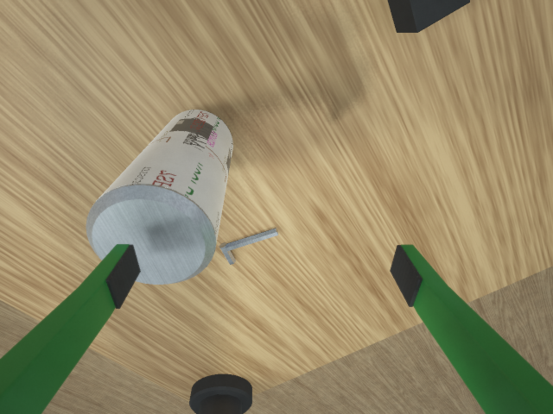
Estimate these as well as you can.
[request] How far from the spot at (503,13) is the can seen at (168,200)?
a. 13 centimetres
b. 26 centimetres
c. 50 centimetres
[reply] b.
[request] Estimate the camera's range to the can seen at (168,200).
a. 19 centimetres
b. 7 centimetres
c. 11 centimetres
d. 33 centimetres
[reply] c.
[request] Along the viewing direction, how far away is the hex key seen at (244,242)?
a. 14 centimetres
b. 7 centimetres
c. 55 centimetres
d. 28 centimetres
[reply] d.
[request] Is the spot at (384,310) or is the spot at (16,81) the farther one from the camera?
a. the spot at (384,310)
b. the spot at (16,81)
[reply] a.
